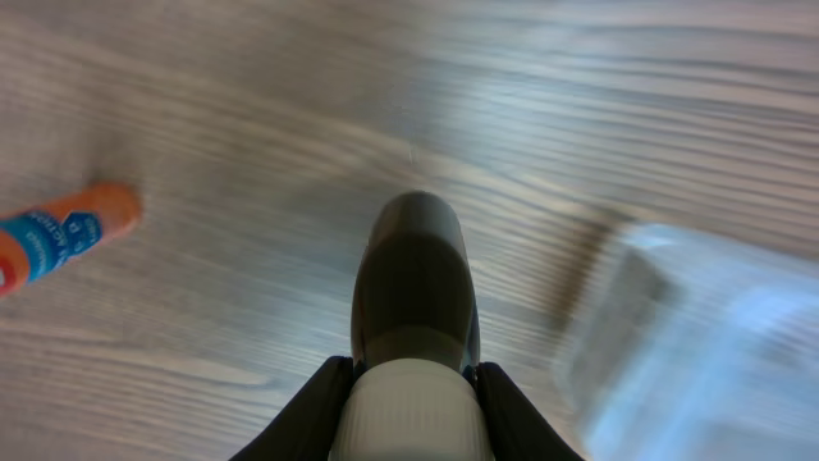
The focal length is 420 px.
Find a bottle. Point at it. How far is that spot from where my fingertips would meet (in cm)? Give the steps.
Where the fingertips would meet: pixel (407, 379), depth ≈ 9.5 cm
Bottle: pixel (49, 232), depth ≈ 14.9 cm
Ahead = object depth - fingertip depth = 14.9 - 9.5 = 5.4 cm
Right of the fingertips ≈ -13.0 cm
Down from the fingertips ≈ -3.4 cm
Total distance = √(ahead² + right² + down²) = √(5.4² + (-13.0)² + (-3.4)²) = 14.5 cm
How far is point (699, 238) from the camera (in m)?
0.206
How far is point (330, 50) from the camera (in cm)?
17.8
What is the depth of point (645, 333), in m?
0.226
